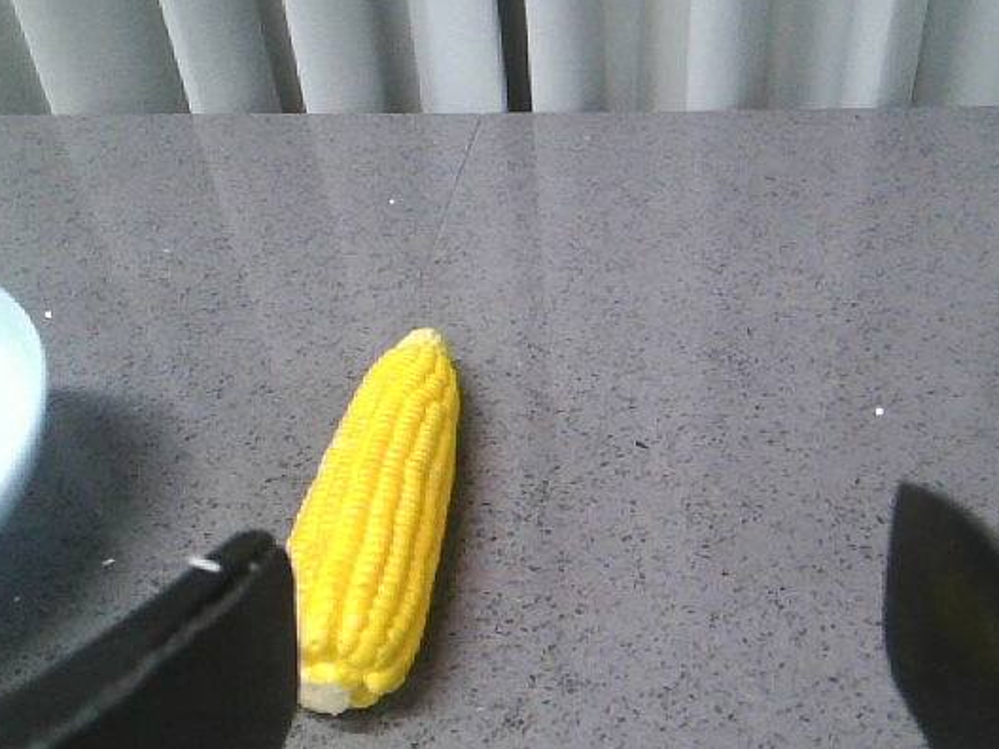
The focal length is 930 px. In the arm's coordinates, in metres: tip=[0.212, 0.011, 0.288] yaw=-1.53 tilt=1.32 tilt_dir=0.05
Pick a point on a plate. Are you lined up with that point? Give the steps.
Plate: at (10, 347)
Spot straight below the gripper: below the picture
Error right in the picture ≈ -0.229 m
Error up in the picture ≈ 0.217 m
Picture right, in the arm's axes = (cos(yaw), sin(yaw)) = (cos(-1.53), sin(-1.53)) = (0.041, -0.999)
Picture up, in the arm's axes = (-sin(yaw), cos(yaw)) = (0.999, 0.041)
Move = error right · picture right + error up · picture up = -0.229 · (0.041, -0.999) + 0.217 · (0.999, 0.041) = (0.207, 0.238) m
Goal = tip + move = (0.212, 0.011) + (0.207, 0.238) = (0.419, 0.249) m
Distance to move = √(0.207² + 0.238²) = 0.315 m
Lined up (within 0.02 m)? 0.315 ≥ 0.02, so no
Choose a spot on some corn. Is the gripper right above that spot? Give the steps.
Corn: at (364, 547)
Spot straight below the gripper: below the picture
Error right in the picture ≈ -0.082 m
Error up in the picture ≈ 0.128 m
Picture right, in the arm's axes = (cos(yaw), sin(yaw)) = (cos(-1.53), sin(-1.53)) = (0.041, -0.999)
Picture up, in the arm's axes = (-sin(yaw), cos(yaw)) = (0.999, 0.041)
Move = error right · picture right + error up · picture up = -0.082 · (0.041, -0.999) + 0.128 · (0.999, 0.041) = (0.125, 0.087) m
Goal = tip + move = (0.212, 0.011) + (0.125, 0.087) = (0.337, 0.098) m
Distance to move = √(0.125² + 0.087²) = 0.152 m
Lined up (within 0.02 m)? 0.152 ≥ 0.02, so no
